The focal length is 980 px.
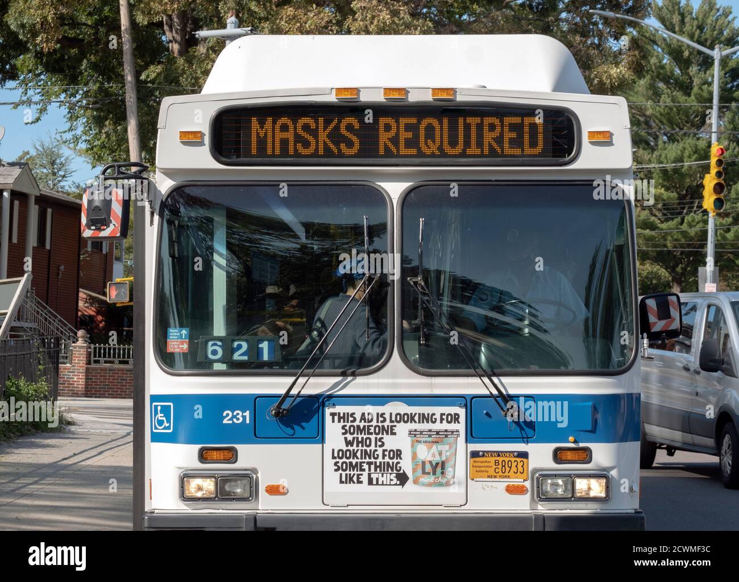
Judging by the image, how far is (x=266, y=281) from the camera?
17.4 ft

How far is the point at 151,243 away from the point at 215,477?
131 cm

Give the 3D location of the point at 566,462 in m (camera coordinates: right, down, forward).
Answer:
(1.04, 0.90, 5.15)

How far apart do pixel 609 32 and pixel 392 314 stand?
21.1 m

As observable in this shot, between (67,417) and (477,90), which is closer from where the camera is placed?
(477,90)

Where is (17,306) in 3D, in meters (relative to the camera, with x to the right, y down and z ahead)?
(-4.96, 0.21, 13.81)

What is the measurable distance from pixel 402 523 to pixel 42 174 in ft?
214

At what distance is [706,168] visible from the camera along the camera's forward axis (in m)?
49.2

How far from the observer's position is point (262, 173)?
17.5 ft

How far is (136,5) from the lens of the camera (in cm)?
2506

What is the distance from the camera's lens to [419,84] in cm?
597

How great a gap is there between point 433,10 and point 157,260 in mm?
19779

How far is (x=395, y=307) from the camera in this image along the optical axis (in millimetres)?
5223

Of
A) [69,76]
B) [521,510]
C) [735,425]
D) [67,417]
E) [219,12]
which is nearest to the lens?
[521,510]

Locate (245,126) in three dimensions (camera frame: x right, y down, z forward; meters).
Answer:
(-0.67, -0.90, 5.35)

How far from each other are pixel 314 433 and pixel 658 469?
8.90m

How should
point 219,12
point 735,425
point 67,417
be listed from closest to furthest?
point 735,425
point 67,417
point 219,12

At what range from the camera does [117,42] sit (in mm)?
28031

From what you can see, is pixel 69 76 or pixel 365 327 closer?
pixel 365 327

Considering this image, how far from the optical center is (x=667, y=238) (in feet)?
169

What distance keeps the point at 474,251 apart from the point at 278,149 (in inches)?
47.3

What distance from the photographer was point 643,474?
12258mm

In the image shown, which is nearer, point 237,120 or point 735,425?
point 237,120
